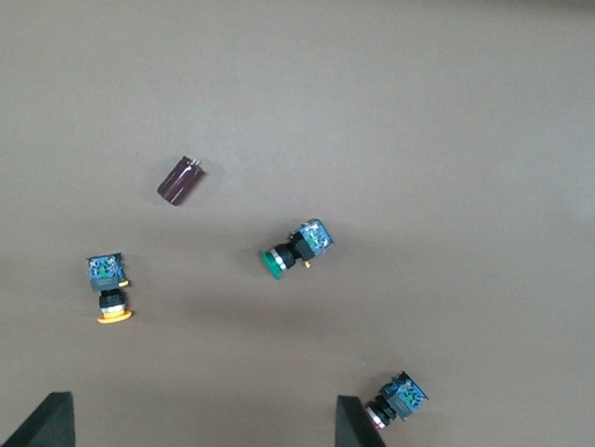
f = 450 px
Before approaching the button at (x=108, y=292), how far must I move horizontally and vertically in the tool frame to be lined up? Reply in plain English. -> Aligning the claw with the button at (x=108, y=292) in the gripper frame takes 13.7 centimetres to the left and 4.0 centimetres down.
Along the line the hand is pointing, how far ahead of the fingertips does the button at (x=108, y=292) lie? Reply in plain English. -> Along where the gripper points, the separation between its tips and the button at (x=108, y=292) is 35.5 centimetres.
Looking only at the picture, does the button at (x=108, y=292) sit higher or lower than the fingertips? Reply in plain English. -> The button at (x=108, y=292) is higher in the picture.
